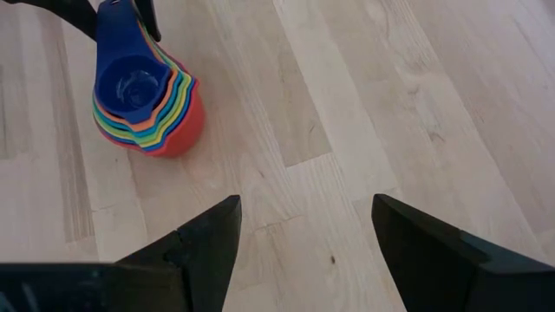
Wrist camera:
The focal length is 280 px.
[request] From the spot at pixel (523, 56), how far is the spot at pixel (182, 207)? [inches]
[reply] Approx. 14.8 in
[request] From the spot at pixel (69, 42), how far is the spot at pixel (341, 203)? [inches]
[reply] Approx. 13.4 in
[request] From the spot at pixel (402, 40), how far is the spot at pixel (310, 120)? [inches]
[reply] Approx. 5.3 in
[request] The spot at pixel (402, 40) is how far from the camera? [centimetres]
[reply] Approx. 29.9 cm
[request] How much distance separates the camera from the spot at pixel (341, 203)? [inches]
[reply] Approx. 10.2 in
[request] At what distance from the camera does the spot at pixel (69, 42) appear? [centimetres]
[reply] Approx. 31.0 cm
